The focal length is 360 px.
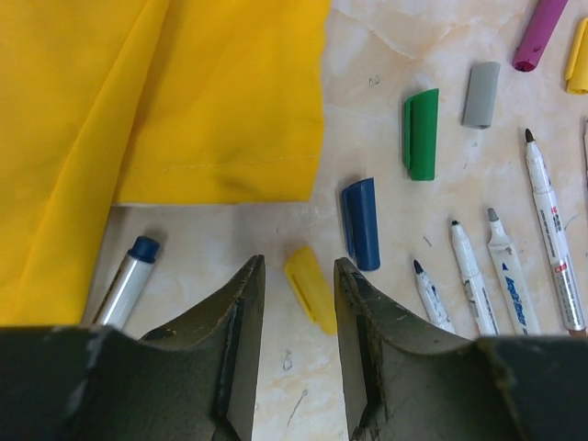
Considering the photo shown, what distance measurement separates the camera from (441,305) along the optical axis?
0.599 ft

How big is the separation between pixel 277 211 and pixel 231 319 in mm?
77

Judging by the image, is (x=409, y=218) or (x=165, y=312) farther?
(x=409, y=218)

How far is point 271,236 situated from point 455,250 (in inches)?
3.94

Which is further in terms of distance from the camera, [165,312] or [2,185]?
[165,312]

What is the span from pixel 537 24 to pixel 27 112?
22.2 centimetres

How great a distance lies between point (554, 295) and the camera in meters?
0.219

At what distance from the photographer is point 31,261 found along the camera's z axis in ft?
0.363

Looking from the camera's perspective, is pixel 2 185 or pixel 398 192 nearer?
pixel 2 185

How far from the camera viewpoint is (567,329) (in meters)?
0.225

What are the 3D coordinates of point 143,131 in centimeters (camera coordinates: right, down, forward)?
(-5.4, -3.1, 12.4)

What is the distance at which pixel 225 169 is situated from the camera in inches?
5.03

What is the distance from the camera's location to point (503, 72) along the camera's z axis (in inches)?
7.28

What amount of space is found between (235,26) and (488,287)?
182 millimetres

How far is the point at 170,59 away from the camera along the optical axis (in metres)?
0.123

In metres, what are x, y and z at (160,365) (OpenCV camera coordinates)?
(-0.018, 0.018, 0.045)

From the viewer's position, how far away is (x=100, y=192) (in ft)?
0.379

